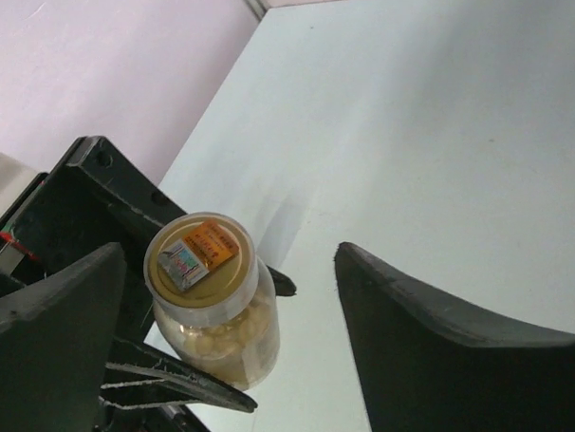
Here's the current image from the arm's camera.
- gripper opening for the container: 4.8 centimeters
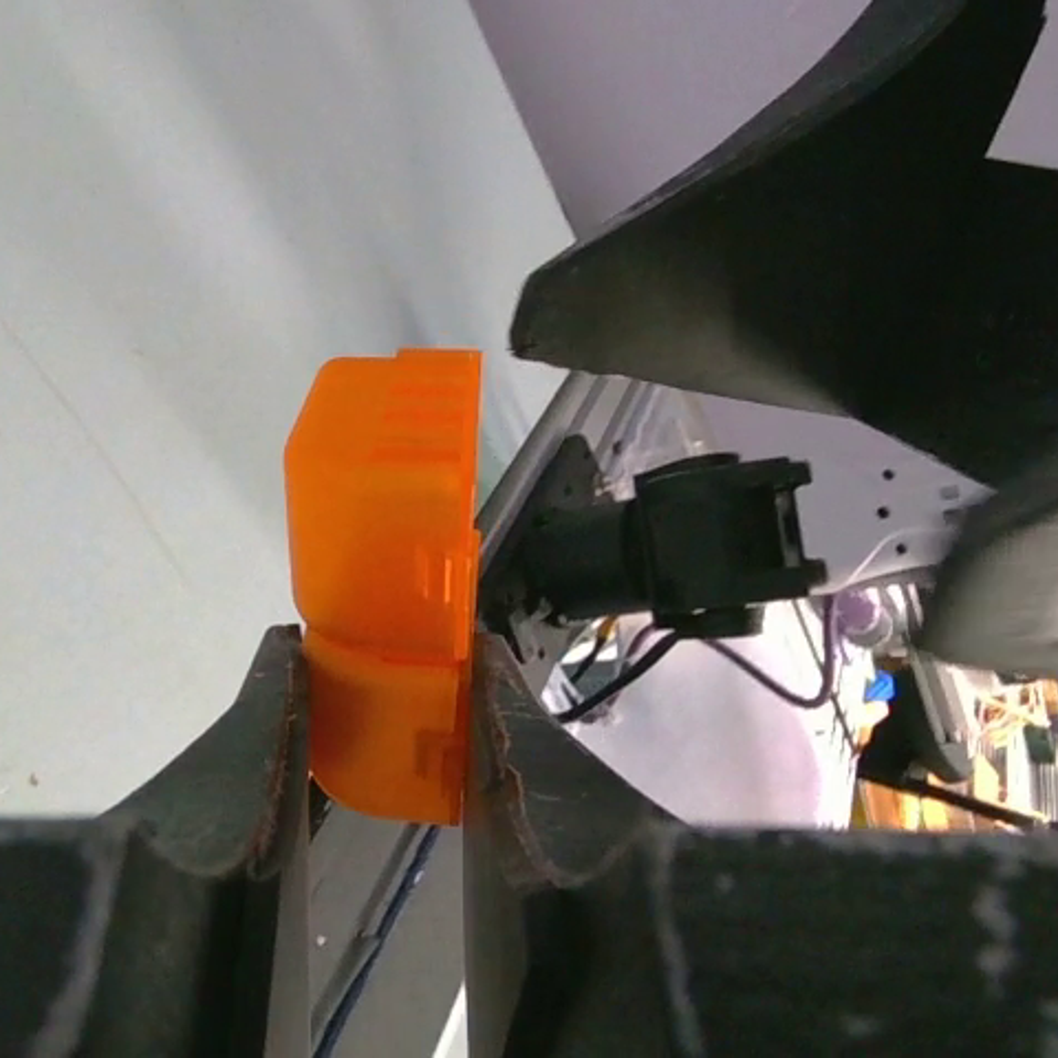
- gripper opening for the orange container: 2.2 centimeters
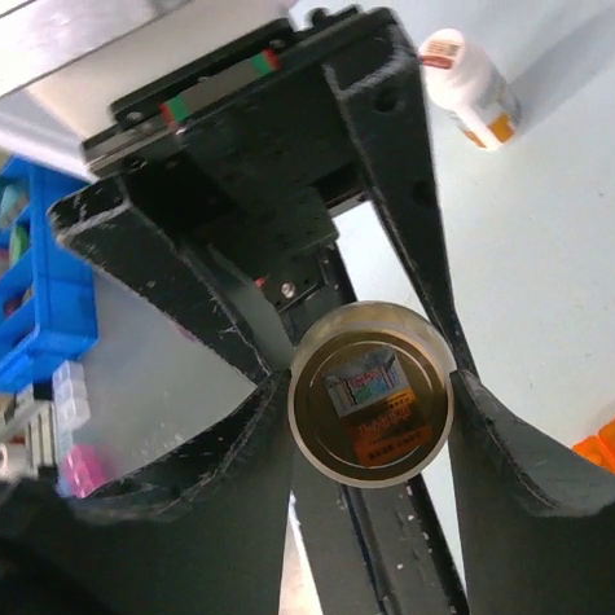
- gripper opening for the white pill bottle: 4.4 centimeters
